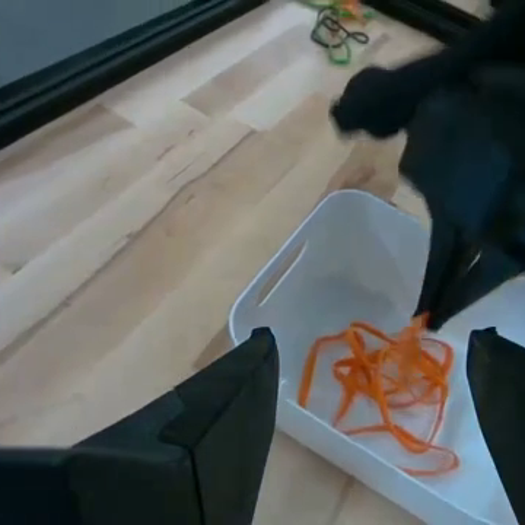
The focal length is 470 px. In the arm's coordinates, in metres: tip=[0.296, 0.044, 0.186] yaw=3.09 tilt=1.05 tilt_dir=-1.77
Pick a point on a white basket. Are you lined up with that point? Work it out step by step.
White basket: at (343, 274)
Going straight down, the gripper lands at: (267, 519)
Gap right in the picture ≈ 0.042 m
Gap up in the picture ≈ 0.165 m
Picture right, in the arm's axes = (cos(yaw), sin(yaw)) = (cos(3.09), sin(3.09)) = (-0.999, 0.052)
Picture up, in the arm's axes = (-sin(yaw), cos(yaw)) = (-0.052, -0.999)
Move = gap right × picture right + gap up × picture up = 0.042 × (-0.999, 0.052) + 0.165 × (-0.052, -0.999) = (-0.051, -0.163) m
Target = tip + move = (0.296, 0.044) + (-0.051, -0.163) = (0.245, -0.119) m
Distance to move = √((-0.051)² + (-0.163)²) = 0.171 m
Lined up (within 0.02 m)? 0.171 ≥ 0.02, so no
